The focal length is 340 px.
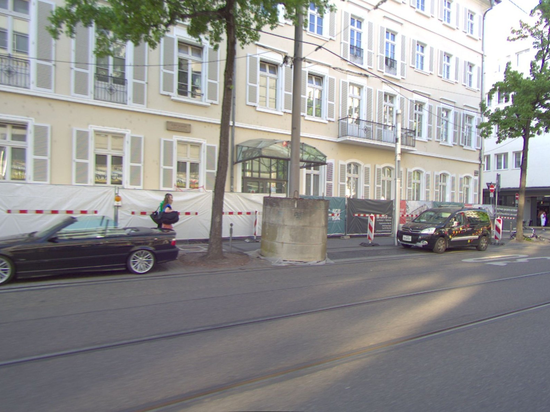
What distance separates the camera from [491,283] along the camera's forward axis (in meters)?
7.11

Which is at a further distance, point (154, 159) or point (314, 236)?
point (154, 159)

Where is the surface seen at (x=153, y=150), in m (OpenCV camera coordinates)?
(-4.66, -2.03, 12.86)

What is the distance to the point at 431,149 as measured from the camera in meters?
21.8

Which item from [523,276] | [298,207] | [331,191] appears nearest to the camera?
[523,276]

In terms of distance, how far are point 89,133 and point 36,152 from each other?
1721 mm

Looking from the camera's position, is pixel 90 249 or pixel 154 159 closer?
pixel 90 249

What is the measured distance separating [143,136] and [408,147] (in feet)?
47.0

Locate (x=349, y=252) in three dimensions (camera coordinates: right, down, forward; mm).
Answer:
(2624, 1577, 11929)

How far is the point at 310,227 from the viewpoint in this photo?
10.3 meters

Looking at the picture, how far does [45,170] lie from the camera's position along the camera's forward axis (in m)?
11.0

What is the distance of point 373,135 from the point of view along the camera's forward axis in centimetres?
1899

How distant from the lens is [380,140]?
714 inches

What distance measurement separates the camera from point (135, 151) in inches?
493

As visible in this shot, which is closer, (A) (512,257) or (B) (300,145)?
(A) (512,257)

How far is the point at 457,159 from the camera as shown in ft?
76.7

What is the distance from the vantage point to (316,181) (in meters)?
17.3

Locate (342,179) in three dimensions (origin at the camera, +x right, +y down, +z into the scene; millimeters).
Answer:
(3537, -1324, 17845)

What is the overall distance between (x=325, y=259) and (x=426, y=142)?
579 inches

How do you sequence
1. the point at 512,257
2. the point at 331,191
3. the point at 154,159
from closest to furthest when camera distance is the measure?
the point at 512,257
the point at 154,159
the point at 331,191

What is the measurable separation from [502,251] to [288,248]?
8686 mm

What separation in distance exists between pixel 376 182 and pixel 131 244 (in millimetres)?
14778

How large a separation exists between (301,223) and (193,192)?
480 cm
